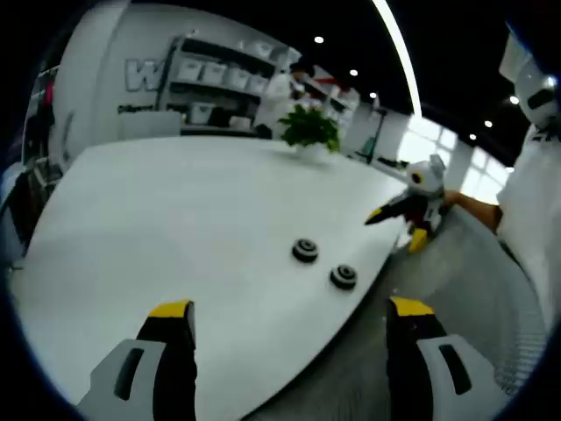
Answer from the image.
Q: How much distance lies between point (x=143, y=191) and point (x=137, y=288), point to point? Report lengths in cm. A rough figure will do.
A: 22cm
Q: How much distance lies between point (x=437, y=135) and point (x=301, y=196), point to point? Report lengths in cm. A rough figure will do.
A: 468cm
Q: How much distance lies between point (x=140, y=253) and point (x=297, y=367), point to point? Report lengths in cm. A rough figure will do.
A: 22cm
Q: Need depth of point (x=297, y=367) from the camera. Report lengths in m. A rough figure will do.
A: 0.12m
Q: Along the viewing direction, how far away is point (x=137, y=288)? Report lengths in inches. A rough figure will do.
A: 6in
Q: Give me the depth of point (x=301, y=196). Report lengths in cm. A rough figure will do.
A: 33cm
